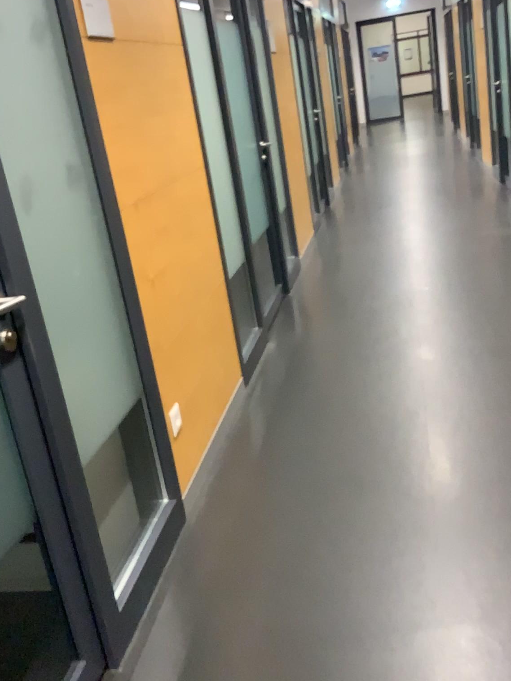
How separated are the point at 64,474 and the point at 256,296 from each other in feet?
7.49

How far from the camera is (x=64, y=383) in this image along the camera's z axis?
1779mm

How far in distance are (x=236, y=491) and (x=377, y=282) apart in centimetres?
247

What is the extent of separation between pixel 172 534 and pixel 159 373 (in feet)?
1.75

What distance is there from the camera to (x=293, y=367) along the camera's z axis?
3.69m

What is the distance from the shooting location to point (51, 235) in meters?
1.78

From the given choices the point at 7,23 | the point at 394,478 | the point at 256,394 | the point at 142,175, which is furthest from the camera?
the point at 256,394

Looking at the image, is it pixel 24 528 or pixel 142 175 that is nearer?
pixel 24 528

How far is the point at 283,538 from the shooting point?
234 centimetres

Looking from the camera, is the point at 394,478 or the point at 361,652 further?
the point at 394,478

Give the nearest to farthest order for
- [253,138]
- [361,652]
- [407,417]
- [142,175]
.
[361,652] < [142,175] < [407,417] < [253,138]

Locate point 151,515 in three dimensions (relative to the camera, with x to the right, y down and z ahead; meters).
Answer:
(-0.35, 0.58, 2.47)

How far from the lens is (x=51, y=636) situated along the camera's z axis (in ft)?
6.91

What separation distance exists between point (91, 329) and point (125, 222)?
38cm

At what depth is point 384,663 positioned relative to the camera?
1.79m

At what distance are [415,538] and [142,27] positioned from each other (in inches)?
74.0

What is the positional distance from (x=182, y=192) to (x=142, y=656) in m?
1.55

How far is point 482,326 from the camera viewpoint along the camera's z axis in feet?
12.3

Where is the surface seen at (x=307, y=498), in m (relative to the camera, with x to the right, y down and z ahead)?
(0.18, 0.55, 2.53)

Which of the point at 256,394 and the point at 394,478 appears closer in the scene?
the point at 394,478

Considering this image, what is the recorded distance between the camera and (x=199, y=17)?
3.20 m

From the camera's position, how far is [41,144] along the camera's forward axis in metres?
1.77

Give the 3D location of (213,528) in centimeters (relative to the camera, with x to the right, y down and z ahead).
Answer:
(-14, 63, 245)
